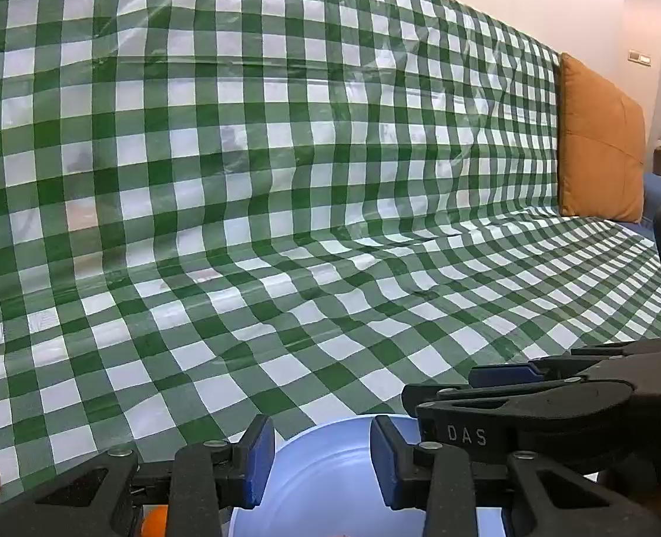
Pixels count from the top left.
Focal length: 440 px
Check which of the orange cushion at (601, 145) and the checked cloth at (278, 221) is farther from the camera.
The orange cushion.
depth check: the light blue bowl at (325, 486) beyond point (607, 263)?
No.
Judge whether point (477, 43) lies more than 100 centimetres away from the camera.
No.
Camera-to-point (167, 274) range?
46.5 centimetres.
I'd like the distance from the camera to point (225, 460).
9.3 centimetres.
Where along the depth axis is point (574, 389), counting from the camera?
13.3 centimetres.
What's the distance from my viewpoint to point (9, 64)?
30.9 centimetres.
